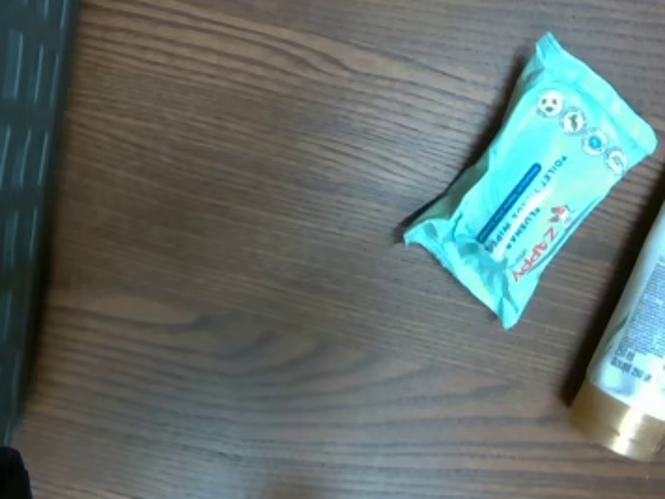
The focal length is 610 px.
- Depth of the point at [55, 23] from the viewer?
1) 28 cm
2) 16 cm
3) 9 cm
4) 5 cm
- 1
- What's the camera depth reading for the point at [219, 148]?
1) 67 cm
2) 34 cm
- 2
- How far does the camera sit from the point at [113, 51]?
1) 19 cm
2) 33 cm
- 2
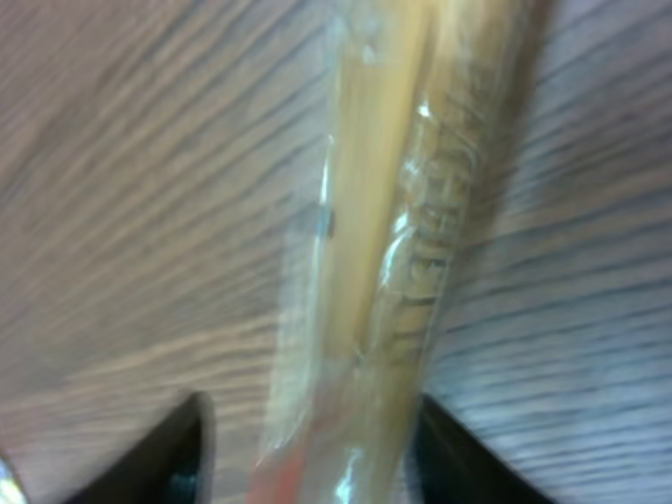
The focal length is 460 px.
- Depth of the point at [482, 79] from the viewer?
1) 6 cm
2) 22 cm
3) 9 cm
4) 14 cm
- 4
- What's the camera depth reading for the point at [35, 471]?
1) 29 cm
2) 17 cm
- 1
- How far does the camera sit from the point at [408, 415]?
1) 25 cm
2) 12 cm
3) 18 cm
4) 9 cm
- 3
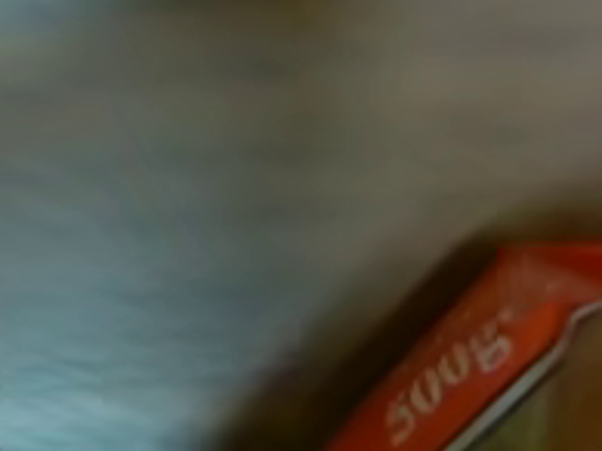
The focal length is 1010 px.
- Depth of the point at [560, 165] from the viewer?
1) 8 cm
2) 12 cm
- 2
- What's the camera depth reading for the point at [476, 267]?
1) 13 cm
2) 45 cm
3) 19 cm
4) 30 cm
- 1
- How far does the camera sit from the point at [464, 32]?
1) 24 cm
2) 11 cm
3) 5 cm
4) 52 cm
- 2
